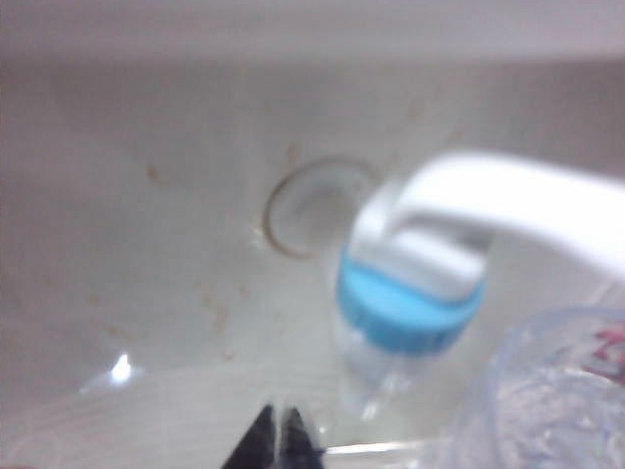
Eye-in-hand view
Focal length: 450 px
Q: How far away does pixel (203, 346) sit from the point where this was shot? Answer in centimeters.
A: 14.6
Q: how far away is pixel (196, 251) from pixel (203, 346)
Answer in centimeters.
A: 4.2
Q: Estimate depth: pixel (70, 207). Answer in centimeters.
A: 9.9
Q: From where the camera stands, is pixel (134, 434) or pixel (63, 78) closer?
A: pixel (63, 78)
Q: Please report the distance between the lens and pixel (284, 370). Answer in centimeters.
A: 16.9
